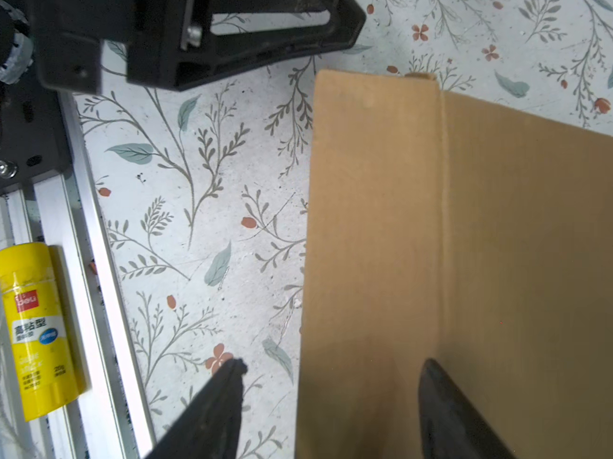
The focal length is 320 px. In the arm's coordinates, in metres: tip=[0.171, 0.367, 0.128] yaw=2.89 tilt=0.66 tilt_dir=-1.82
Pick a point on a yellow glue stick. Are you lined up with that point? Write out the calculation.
Yellow glue stick: at (38, 327)
Going straight down, the gripper lands at: (327, 367)
Offset right in the image ≈ -0.175 m
Offset up in the image ≈ -0.005 m (as if seen from straight overhead; perspective puts the point's pixel above the landing spot)
Image right, in the arm's axes = (cos(yaw), sin(yaw)) = (cos(2.89), sin(2.89)) = (-0.969, 0.249)
Image up, in the arm's axes = (-sin(yaw), cos(yaw)) = (-0.249, -0.969)
Move = offset right × image right + offset up × image up = -0.175 × (-0.969, 0.249) + (-0.005) × (-0.249, -0.969) = (0.171, -0.039) m
Goal = tip + move = (0.171, 0.367) + (0.171, -0.039) = (0.342, 0.328) m
Distance to move = √(0.171² + (-0.039)²) = 0.175 m
Lined up (within 0.02 m)? 0.175 ≥ 0.02, so no
